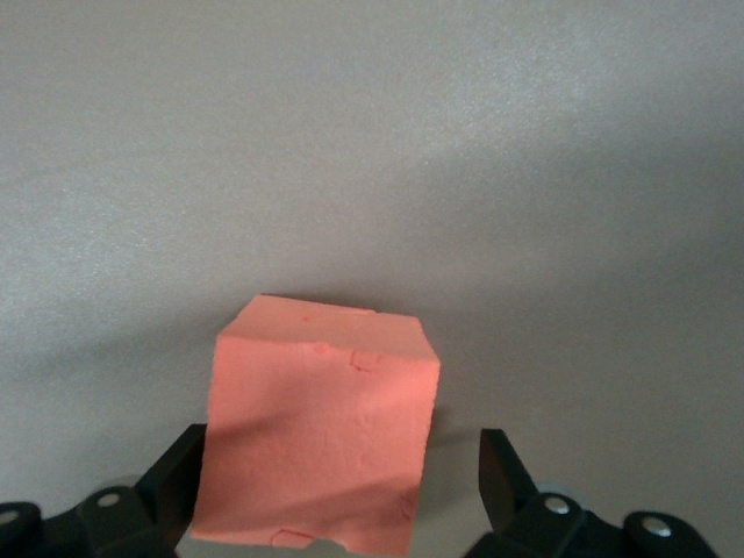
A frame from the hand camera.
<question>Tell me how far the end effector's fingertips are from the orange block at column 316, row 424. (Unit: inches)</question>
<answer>2.1 in</answer>
